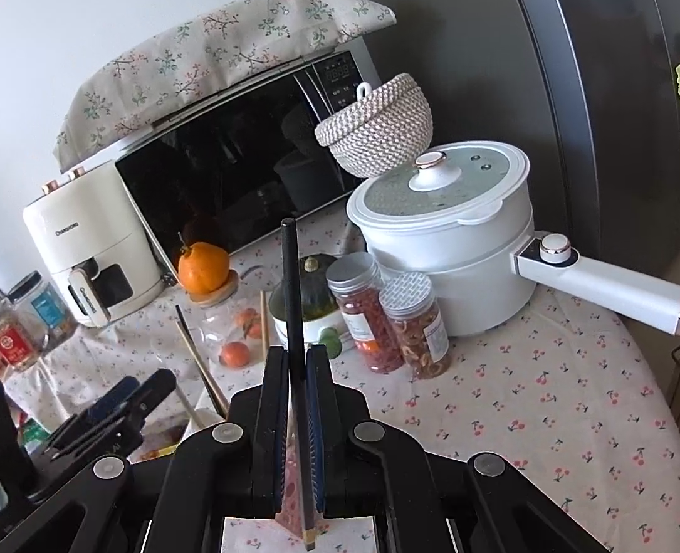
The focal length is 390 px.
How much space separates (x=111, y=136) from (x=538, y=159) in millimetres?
683

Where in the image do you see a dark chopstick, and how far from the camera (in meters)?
[291,282], 0.124 meters

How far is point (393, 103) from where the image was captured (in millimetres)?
459

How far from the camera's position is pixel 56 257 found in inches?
23.27

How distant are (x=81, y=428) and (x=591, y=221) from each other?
0.697 m

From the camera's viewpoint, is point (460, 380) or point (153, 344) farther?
point (153, 344)

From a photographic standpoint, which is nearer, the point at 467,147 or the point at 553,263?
the point at 553,263

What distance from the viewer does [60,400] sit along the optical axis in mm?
644

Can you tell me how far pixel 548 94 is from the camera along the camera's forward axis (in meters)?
0.474

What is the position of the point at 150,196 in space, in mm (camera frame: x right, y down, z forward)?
(-307, -129, 565)

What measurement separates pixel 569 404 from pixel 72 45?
1147 mm

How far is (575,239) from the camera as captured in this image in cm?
58.0

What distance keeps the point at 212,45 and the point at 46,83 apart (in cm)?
54.3

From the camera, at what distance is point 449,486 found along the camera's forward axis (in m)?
0.068

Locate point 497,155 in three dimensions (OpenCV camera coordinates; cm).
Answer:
(20.1, -14.8, 44.1)

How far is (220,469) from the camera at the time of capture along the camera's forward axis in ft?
0.220

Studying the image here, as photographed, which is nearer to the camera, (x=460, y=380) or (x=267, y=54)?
(x=460, y=380)

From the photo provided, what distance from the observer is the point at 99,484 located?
0.055 metres
